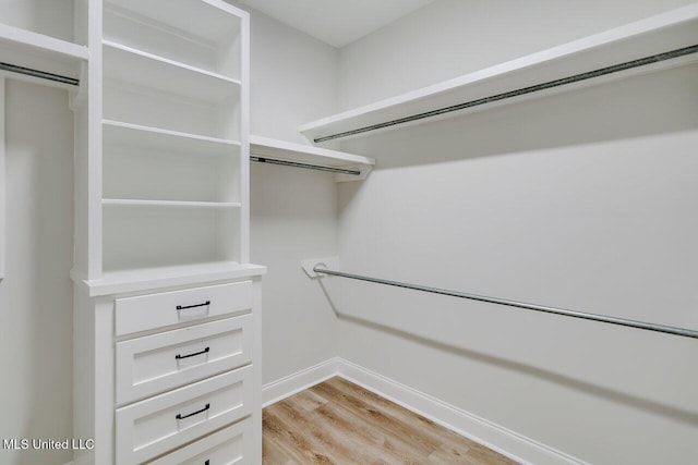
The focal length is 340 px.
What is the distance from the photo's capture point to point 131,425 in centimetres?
117

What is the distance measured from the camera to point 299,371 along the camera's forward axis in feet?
7.63

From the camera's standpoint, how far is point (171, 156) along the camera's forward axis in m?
1.66

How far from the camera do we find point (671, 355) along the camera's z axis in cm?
130

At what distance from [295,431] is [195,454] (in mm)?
653

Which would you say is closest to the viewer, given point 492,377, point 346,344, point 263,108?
point 492,377

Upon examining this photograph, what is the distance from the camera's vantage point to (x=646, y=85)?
1325 mm

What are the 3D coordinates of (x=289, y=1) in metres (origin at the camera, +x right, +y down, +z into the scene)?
(-0.35, -1.36, 1.99)

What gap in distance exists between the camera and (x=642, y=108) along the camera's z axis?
1.33 metres

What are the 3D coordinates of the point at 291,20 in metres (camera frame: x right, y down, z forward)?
(-0.37, -1.36, 2.17)

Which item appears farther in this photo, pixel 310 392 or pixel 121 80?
pixel 310 392

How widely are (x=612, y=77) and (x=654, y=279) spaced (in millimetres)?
811

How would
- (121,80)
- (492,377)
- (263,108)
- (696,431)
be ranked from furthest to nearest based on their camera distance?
(263,108) > (492,377) > (121,80) > (696,431)

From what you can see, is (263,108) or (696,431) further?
(263,108)

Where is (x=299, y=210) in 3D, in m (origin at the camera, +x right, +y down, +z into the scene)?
(-0.34, -0.15, 2.30)

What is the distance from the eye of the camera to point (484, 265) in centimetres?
180

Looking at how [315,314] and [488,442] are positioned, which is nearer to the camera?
[488,442]

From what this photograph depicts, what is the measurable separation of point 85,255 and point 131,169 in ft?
1.58

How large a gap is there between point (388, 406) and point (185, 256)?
1501 mm

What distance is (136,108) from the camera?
5.14ft

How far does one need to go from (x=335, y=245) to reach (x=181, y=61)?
1479mm

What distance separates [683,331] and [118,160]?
2.24 m

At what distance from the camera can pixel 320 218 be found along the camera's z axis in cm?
244
